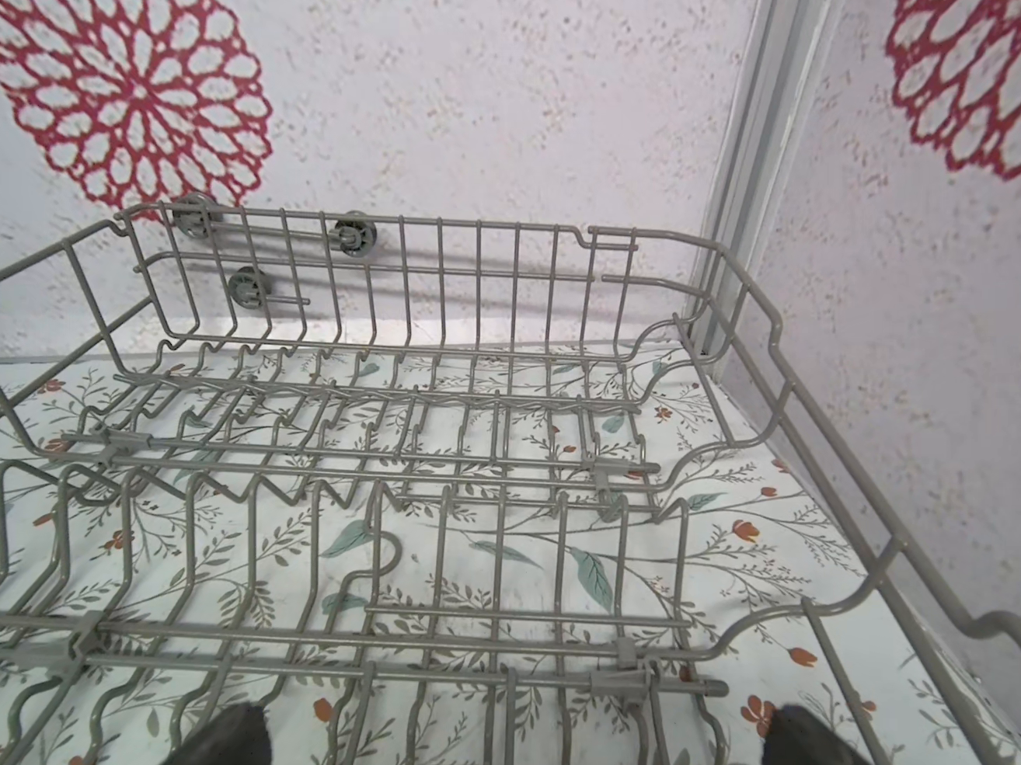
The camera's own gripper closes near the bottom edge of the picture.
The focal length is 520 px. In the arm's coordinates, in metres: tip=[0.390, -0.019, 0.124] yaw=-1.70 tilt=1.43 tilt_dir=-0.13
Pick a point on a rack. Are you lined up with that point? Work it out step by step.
Rack: pixel (423, 390)
Going straight down, the gripper lands: below the image
Error right in the image ≈ -0.063 m
Error up in the image ≈ 0.292 m
Image right, in the arm's axes = (cos(yaw), sin(yaw)) = (cos(-1.70), sin(-1.70)) = (-0.129, -0.992)
Image up, in the arm's axes = (-sin(yaw), cos(yaw)) = (0.992, -0.129)
Move = error right × image right + error up × image up = -0.063 × (-0.129, -0.992) + 0.292 × (0.992, -0.129) = (0.298, 0.025) m
Goal = tip + move = (0.390, -0.019) + (0.298, 0.025) = (0.688, 0.006) m
Distance to move = √(0.298² + 0.025²) = 0.299 m
Lined up (within 0.02 m)? 0.299 ≥ 0.02, so no
